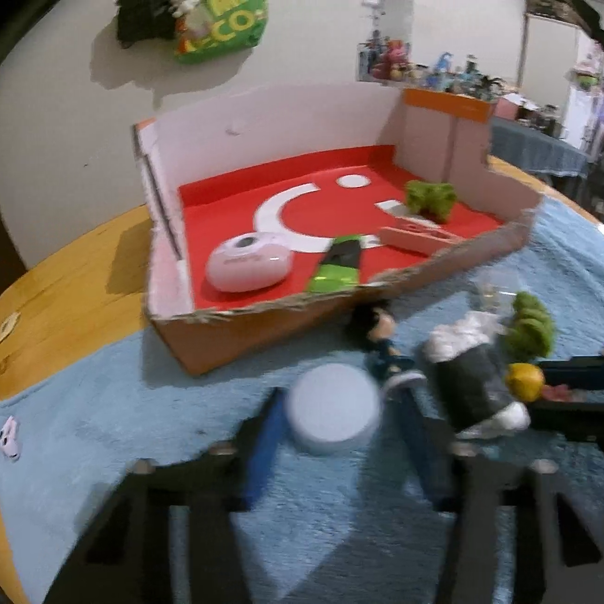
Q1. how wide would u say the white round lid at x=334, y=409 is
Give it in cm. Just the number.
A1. 3.9

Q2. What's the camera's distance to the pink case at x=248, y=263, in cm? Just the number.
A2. 14.6

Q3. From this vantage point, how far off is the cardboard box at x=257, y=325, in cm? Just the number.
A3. 11.3

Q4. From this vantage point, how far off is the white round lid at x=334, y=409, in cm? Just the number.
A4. 11.1

